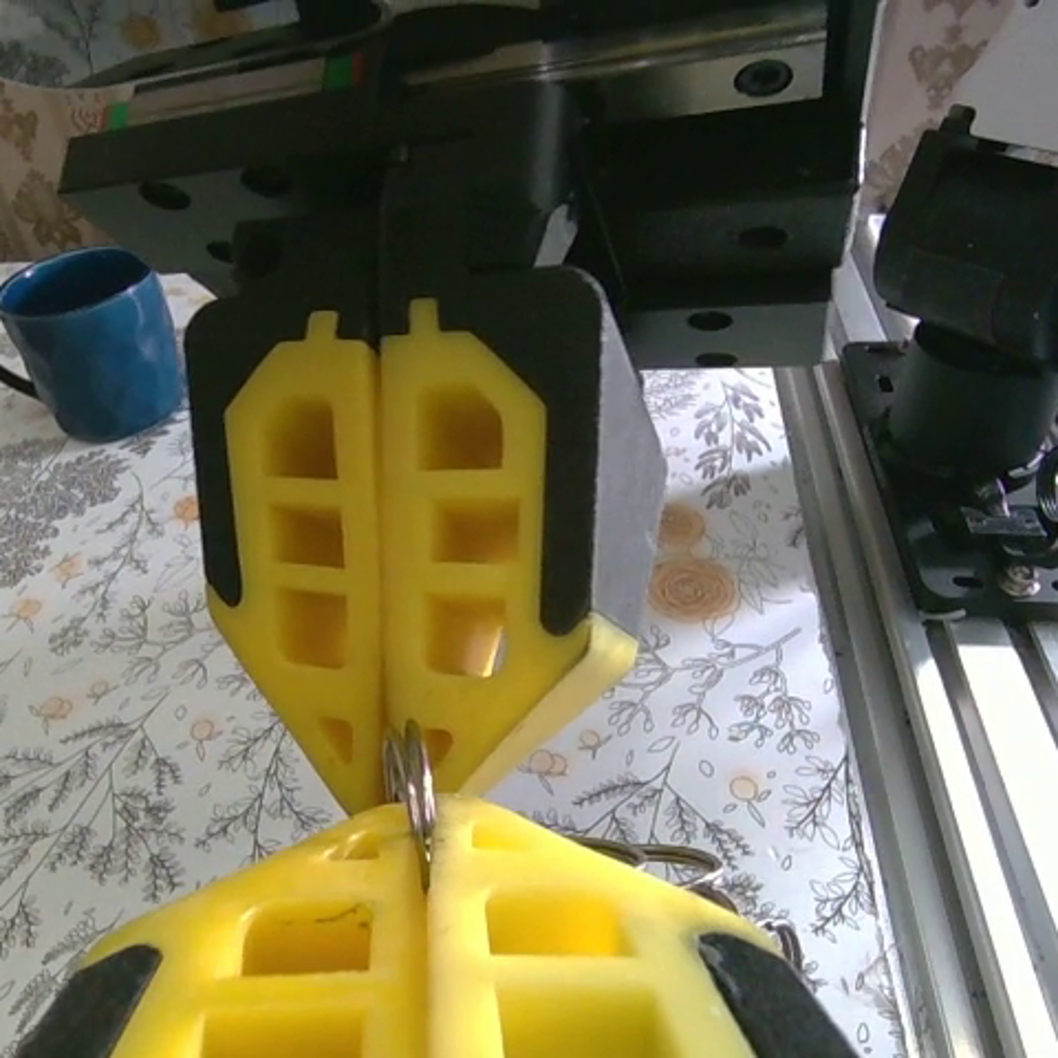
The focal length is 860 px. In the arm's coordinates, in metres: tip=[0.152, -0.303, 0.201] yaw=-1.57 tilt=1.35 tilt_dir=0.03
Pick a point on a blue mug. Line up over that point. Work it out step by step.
Blue mug: pixel (84, 314)
Spot straight below the gripper: below the image
Offset right in the image ≈ -0.184 m
Offset up in the image ≈ 0.365 m
Image right, in the arm's axes = (cos(yaw), sin(yaw)) = (cos(-1.57), sin(-1.57)) = (0.001, -1.000)
Image up, in the arm's axes = (-sin(yaw), cos(yaw)) = (1.000, 0.001)
Move = offset right × image right + offset up × image up = -0.184 × (0.001, -1.000) + 0.365 × (1.000, 0.001) = (0.365, 0.184) m
New position = tip + move = (0.152, -0.303) + (0.365, 0.184) = (0.517, -0.119) m
Distance to move = √(0.365² + 0.184²) = 0.409 m
Lined up before the move (within 0.02 m)? 0.409 ≥ 0.02, so no
